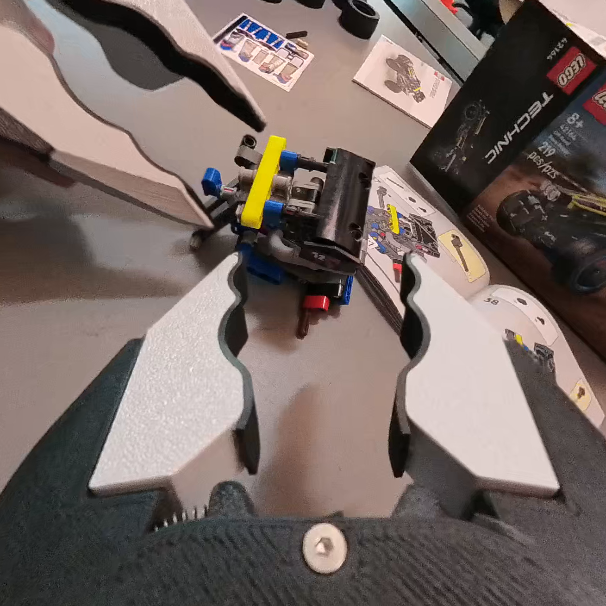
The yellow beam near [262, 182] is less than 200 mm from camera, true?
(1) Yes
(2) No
(1) Yes

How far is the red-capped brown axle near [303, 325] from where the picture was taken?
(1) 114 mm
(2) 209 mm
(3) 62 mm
(2) 209 mm

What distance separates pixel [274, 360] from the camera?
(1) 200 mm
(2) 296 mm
(1) 200 mm

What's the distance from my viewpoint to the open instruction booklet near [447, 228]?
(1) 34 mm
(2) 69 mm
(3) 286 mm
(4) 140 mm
(3) 286 mm

